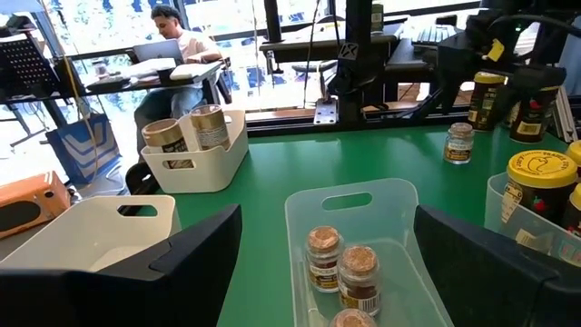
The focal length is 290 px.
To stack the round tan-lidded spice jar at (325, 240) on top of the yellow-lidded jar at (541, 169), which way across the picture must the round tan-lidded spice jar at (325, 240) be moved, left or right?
right
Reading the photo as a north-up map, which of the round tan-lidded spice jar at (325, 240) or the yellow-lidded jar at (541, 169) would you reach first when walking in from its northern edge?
the yellow-lidded jar
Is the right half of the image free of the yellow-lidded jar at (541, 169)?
no
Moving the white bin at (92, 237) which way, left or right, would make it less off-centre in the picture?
right
